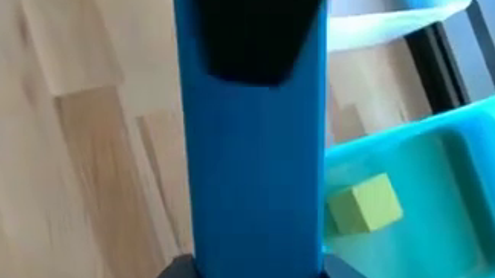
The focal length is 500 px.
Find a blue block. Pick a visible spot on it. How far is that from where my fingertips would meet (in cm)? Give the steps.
Where the fingertips would meet: at (252, 276), depth ~ 10.9 cm
Blue block: at (254, 124), depth ~ 8.2 cm
Forward = object depth - fingertip depth = 8.2 - 10.9 = -2.7 cm
Right of the fingertips ~ -0.2 cm
Down from the fingertips ~ -3.0 cm
Straight-line distance = sqrt(forward**2 + right**2 + down**2) = sqrt((-2.7)**2 + (-0.2)**2 + (-3.0)**2) = 4.0 cm
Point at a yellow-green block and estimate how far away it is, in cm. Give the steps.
Location: (364, 206)
Edges: (334, 220), (395, 195)
Span in the image = sqrt((395 - 334)**2 + (220 - 195)**2) = 66 px
Physical span ~ 4.2 cm
Depth = focal length * physical span / span in the image = 500 * 4.2 / 66 = 31.8 cm
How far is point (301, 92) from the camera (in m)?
0.080
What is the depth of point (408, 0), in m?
0.385
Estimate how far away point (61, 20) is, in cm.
29.4
